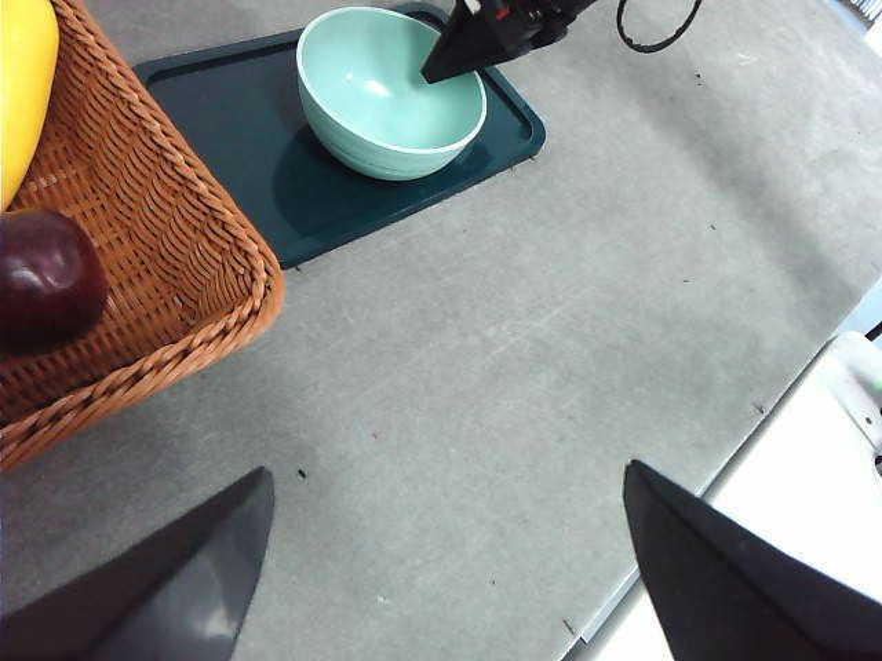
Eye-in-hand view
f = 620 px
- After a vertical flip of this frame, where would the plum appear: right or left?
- Left
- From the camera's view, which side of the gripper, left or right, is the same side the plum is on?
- Left
